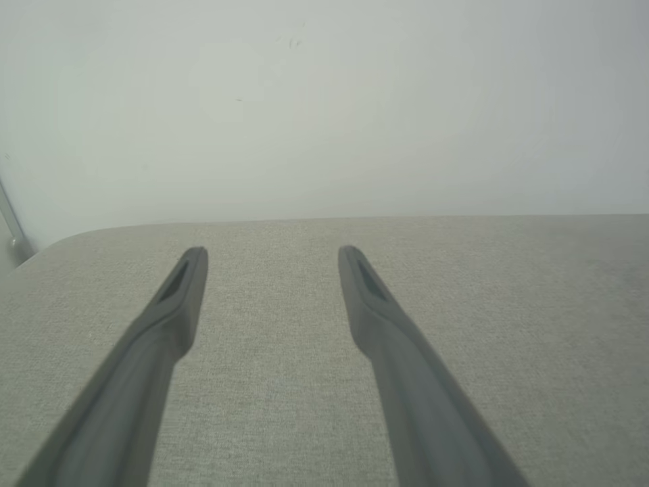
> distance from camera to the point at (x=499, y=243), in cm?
43.3 centimetres
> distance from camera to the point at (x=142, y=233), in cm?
47.0 centimetres
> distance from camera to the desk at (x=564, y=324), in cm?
30.6 centimetres
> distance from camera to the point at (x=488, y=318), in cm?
30.9 centimetres
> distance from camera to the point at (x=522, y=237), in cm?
44.8 centimetres
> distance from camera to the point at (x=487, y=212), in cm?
75.5 centimetres
